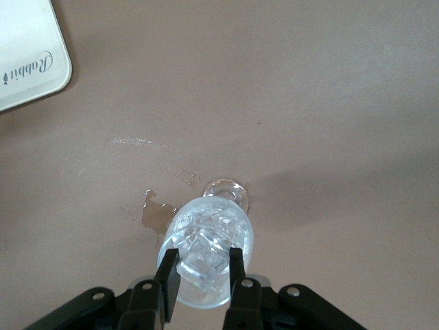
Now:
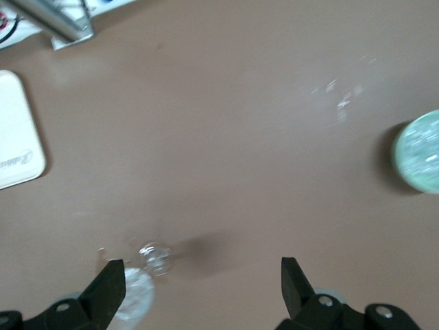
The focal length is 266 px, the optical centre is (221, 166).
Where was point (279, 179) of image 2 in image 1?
[411, 85]
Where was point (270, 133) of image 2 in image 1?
[403, 13]
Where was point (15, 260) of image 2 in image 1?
[35, 204]
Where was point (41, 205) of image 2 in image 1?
[67, 130]
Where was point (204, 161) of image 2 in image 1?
[300, 60]
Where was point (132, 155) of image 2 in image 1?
[193, 54]
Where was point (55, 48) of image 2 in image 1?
out of view
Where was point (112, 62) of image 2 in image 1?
out of view
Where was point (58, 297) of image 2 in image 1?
[92, 254]
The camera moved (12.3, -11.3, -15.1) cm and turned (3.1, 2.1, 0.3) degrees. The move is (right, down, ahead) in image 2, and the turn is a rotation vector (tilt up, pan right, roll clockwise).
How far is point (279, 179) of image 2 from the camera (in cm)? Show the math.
In image 1: (411, 85)
Lens distortion: small
Without the rotation = (411, 85) rotated by (-3.1, -2.1, -0.3) degrees = (394, 101)
Parallax in x = 394 - 279 = 115 px
Pixels from centre = 394 - 221 = 173 px
Depth = (focal length * move right - pixels from centre * move ahead) / parallax = (266 * 12.3 - 173 * (-15.1)) / 115 = (3271.8 - (-2612.3)) / 115 = 5884.1 / 115 = 51.2 cm
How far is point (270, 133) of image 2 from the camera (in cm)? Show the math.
In image 1: (403, 13)
Lens distortion: small
Without the rotation = (403, 13) rotated by (-3.1, -2.1, -0.3) degrees = (383, 34)
Parallax in x = 383 - 270 = 113 px
Pixels from centre = 383 - 221 = 162 px
Depth = (focal length * move right - pixels from centre * move ahead) / parallax = (266 * 12.3 - 162 * (-15.1)) / 113 = (3271.8 - (-2446.2)) / 113 = 5718 / 113 = 50.6 cm
